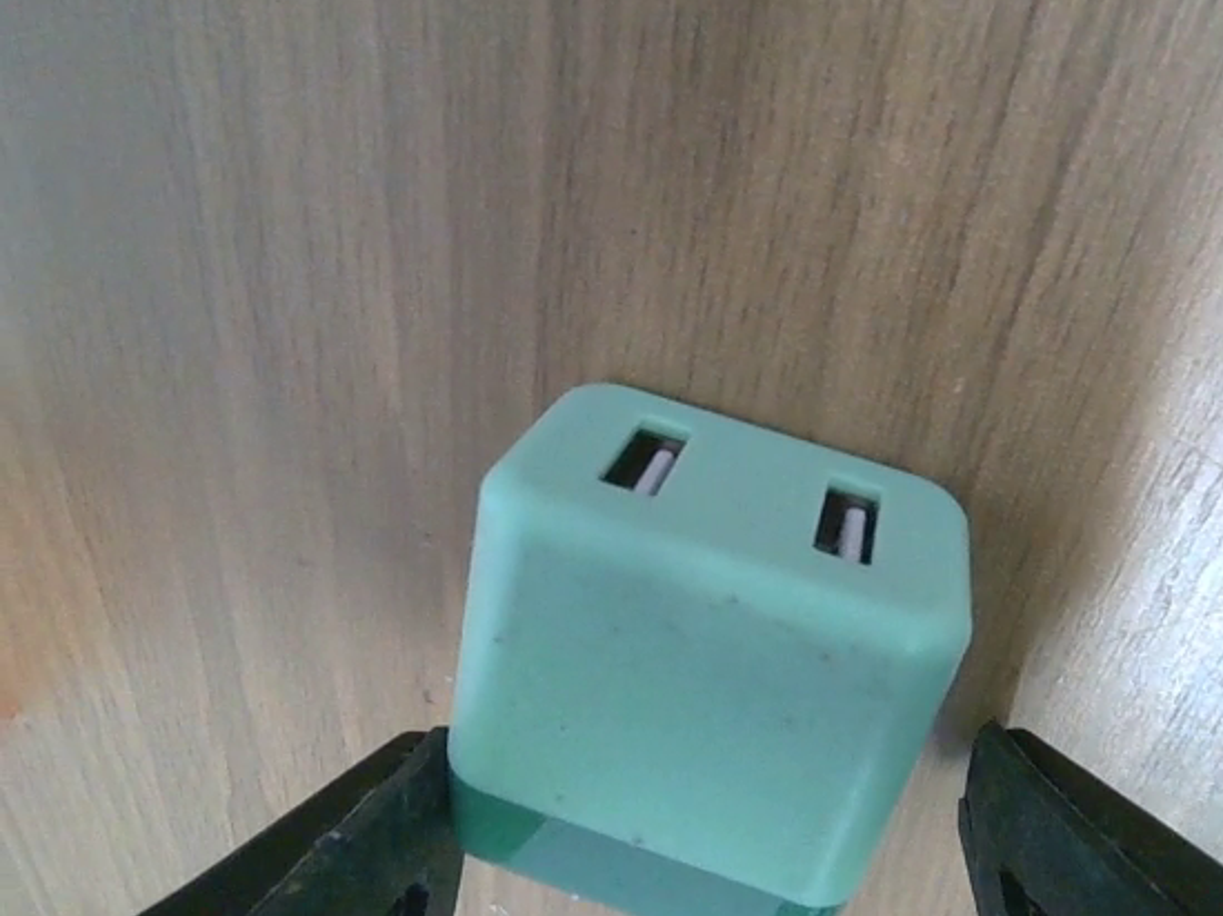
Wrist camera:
The camera depth at the mint-green USB charger is 0.067 metres.
The span of the mint-green USB charger from edge to edge is 0.038 metres.
